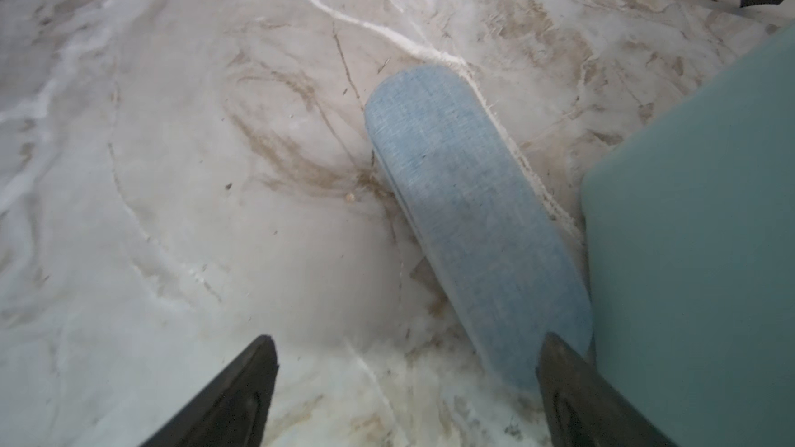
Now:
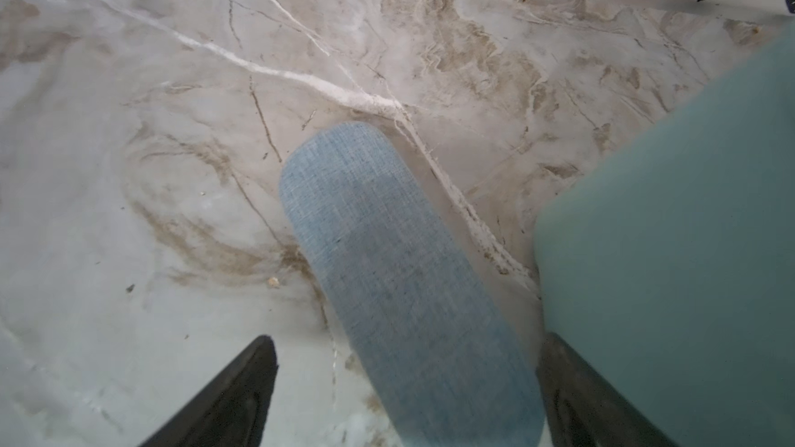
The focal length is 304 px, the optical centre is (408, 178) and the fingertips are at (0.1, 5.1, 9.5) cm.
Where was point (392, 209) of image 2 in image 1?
[470, 137]
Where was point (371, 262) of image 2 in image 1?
[452, 177]
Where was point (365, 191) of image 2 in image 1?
[447, 119]
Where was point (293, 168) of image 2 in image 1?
[382, 95]
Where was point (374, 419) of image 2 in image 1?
[434, 322]
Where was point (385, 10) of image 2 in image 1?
out of view
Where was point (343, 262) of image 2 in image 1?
[427, 174]
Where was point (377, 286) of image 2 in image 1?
[456, 196]
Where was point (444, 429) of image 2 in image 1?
[511, 318]
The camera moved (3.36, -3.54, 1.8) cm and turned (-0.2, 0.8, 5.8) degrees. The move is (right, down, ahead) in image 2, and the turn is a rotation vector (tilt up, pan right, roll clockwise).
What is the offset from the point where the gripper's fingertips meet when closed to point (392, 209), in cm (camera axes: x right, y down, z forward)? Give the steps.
In image 1: (470, 137)
Lens distortion: small
With the camera's turn undone = (470, 137) rotated by (0.2, -0.8, -5.8) degrees = (461, 130)
Shift in y = 130 - 209 = -79 px
Pixels from centre = 130 - 178 = -48 px
Depth = (focal length * move down - pixels from centre * move ahead) / shift = (304 * (-3.54) - (-48) * 1.8) / (-79) = (-1076.16 - (-86.4)) / (-79) = -989.76 / (-79) = 12.5 cm
Right of the camera = (x - centre x) * depth / focal length = (392 - 408) * 12.5 / 304 = -0.7 cm
Down from the camera = (y - centre y) * depth / focal length = (209 - 178) * 12.5 / 304 = 1.3 cm
Offset = (right, down, depth) - fingertips = (-0.7, 1.3, 12.5) - (0.1, 5.1, 9.5) = (-0.8, -3.8, 3.0) cm
Between the fingers? no
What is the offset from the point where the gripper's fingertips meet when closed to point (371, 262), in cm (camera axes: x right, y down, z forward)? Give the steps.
In image 1: (452, 177)
Lens distortion: small
With the camera's turn undone = (452, 177) rotated by (0.2, -0.8, -5.8) degrees = (447, 172)
Shift in y = 172 - 262 = -90 px
Pixels from centre = 172 - 178 = -6 px
Depth = (focal length * move down - pixels from centre * move ahead) / shift = (304 * (-3.54) - (-6) * 1.8) / (-90) = (-1076.16 - (-10.8)) / (-90) = -1065.36 / (-90) = 11.8 cm
Right of the camera ≈ -1.4 cm
Down from the camera ≈ 3.1 cm
Offset = (right, down, depth) - fingertips = (-1.4, 3.1, 11.8) - (0.1, 5.1, 9.5) = (-1.5, -2.0, 2.3) cm
Between the fingers? no
